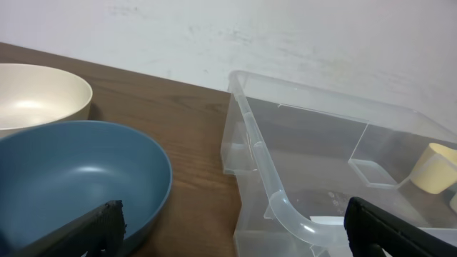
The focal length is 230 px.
In the approach direction, what's the distance between the fingertips and the blue bowl at [76, 164]?
Answer: The blue bowl at [76, 164] is 15.6 centimeters ahead.
Find the left/right offset of the blue bowl at [76, 164] relative to the tips of the gripper.
Answer: My estimate is 18.2 centimeters left.
